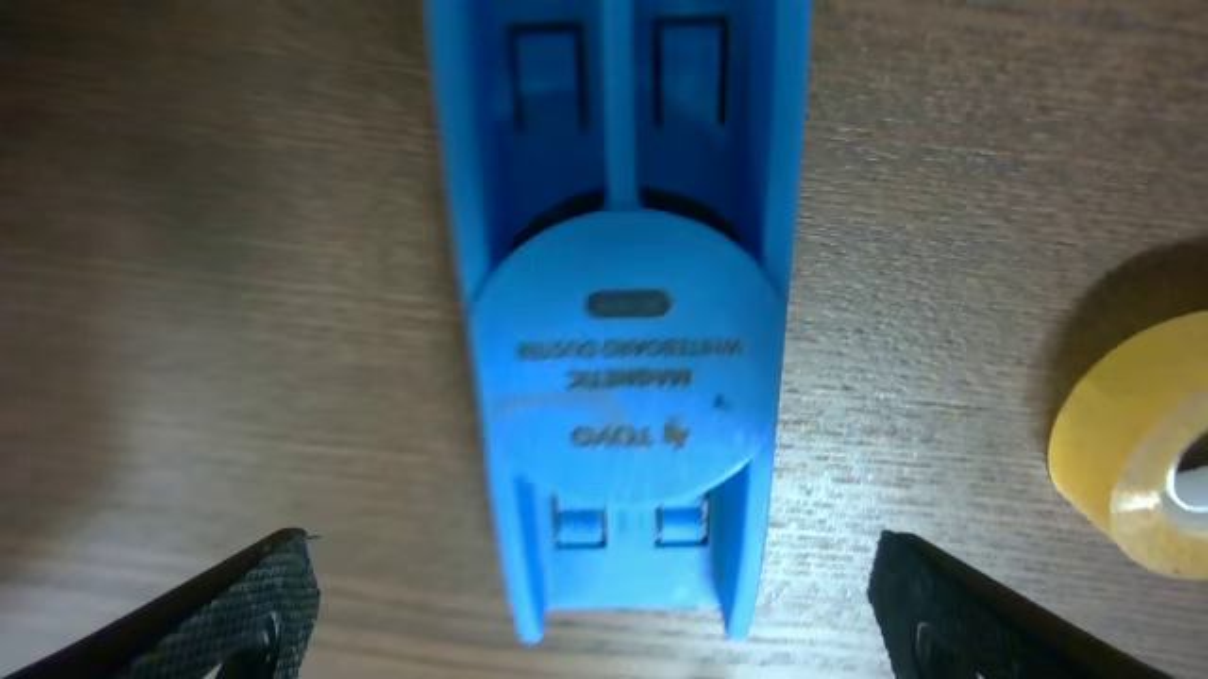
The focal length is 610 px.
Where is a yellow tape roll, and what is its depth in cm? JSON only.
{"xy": [1142, 444], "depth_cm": 11.5}
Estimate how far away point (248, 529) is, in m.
0.151
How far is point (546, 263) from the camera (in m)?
0.094
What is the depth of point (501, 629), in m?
0.163
